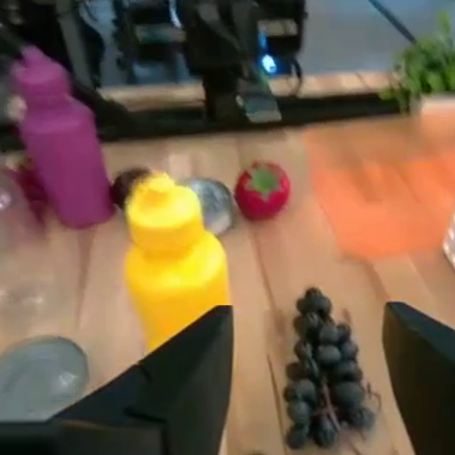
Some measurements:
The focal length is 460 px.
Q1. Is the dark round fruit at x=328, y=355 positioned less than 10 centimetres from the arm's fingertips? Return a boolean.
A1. false

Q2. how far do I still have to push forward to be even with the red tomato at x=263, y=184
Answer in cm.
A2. 41.7 centimetres

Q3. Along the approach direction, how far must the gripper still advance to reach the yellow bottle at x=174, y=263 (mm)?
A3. 185 millimetres

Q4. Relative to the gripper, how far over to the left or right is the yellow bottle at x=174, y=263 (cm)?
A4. left 7.7 centimetres

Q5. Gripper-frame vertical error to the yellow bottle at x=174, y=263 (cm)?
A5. down 5.9 centimetres

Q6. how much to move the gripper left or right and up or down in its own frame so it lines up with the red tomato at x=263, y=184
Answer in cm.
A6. left 2.4 centimetres / down 5.7 centimetres

